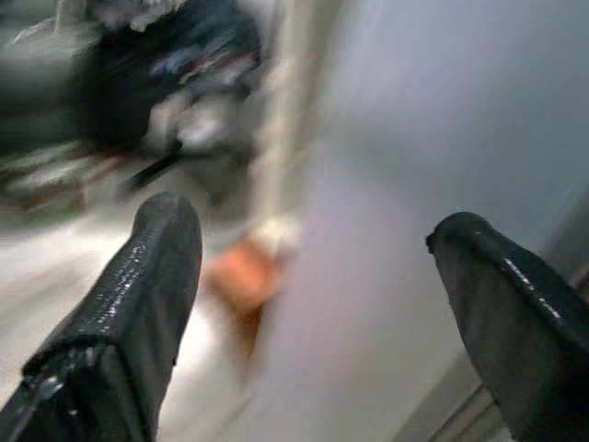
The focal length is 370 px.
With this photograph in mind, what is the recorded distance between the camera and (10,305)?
0.848 meters

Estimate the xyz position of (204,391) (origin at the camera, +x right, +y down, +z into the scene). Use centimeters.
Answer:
(-20.5, 38.8, 82.8)

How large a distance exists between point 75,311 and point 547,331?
0.257 ft

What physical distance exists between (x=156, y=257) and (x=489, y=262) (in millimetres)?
67

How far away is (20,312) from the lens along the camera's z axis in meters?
0.838

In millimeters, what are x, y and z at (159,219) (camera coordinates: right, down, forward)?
(-30, 0, 82)

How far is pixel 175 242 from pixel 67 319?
25 millimetres

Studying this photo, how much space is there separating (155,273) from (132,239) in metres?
0.012

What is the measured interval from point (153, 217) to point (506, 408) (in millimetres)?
84

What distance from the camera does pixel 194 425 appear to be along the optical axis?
31.42 inches

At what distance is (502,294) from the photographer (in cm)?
7.2

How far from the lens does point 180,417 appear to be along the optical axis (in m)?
0.803

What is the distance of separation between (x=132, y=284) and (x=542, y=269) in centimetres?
7.6

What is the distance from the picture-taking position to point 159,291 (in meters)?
0.067

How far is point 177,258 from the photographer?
0.077 meters

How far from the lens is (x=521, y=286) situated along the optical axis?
67 millimetres

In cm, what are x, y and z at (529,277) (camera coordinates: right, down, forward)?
(4.3, 1.1, 6.8)

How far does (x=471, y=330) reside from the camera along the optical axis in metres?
0.086
